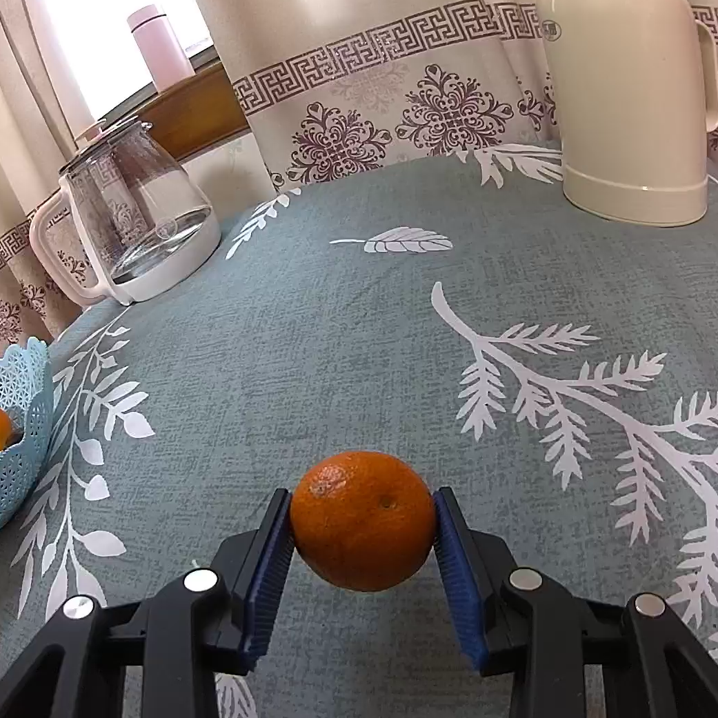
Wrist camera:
**After turning the image a quarter turn clockwise, would the cream thermos jug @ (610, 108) sit above or below the tangerine @ (361, 510)?**
below

**To pan the camera from the cream thermos jug toward the tangerine @ (361, 510), which way should it turn, right or left?**
left

**Is the claim 'the tangerine @ (361, 510) is nearer the camera than the cream thermos jug' false?**
no

**Which statement about distance from the camera is false: the tangerine @ (361, 510) is nearer or the cream thermos jug is nearer?**
the cream thermos jug is nearer

**If y grows downward from the top of the photo, does the tangerine @ (361, 510) have a smaller y than the cream thermos jug?**
no

